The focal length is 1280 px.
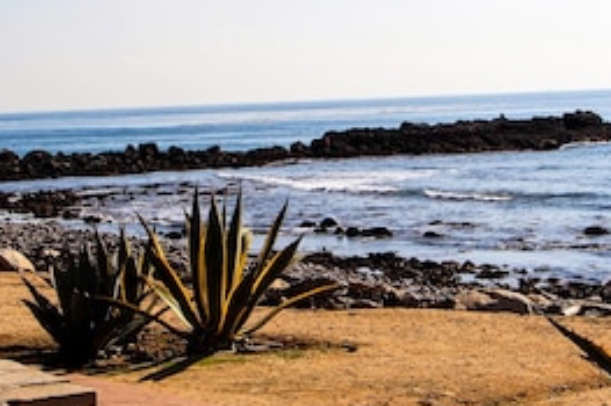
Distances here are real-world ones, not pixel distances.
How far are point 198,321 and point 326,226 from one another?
1764 centimetres

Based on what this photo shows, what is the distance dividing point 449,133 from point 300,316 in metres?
47.9

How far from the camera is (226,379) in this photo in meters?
8.44

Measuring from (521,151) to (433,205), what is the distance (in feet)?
80.0

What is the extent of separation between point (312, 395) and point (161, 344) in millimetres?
2523

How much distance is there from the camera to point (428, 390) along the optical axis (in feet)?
26.2

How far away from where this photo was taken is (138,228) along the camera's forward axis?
28475 mm

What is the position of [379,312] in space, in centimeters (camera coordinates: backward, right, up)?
(-1275, 74, -108)

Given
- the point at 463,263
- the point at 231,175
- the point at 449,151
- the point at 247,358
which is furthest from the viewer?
the point at 449,151

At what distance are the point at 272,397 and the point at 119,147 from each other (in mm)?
69868

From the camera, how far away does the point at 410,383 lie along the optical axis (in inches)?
323

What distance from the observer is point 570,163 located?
153 ft

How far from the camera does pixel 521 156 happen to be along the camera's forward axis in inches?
2074

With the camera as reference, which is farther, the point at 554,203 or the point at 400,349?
the point at 554,203

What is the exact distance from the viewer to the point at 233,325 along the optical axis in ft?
31.6

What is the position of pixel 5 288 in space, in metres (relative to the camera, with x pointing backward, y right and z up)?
(-14.19, -3.29, -0.94)

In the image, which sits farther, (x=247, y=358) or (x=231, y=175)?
(x=231, y=175)

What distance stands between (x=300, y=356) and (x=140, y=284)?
1.46m

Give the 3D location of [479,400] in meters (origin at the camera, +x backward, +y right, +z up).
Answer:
(-7.76, 1.05, -1.19)

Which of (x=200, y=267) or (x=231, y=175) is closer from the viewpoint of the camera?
(x=200, y=267)

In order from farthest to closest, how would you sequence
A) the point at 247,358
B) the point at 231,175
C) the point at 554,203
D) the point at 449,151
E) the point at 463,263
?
1. the point at 449,151
2. the point at 231,175
3. the point at 554,203
4. the point at 463,263
5. the point at 247,358

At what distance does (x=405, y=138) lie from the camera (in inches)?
2309

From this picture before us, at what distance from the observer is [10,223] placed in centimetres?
2759
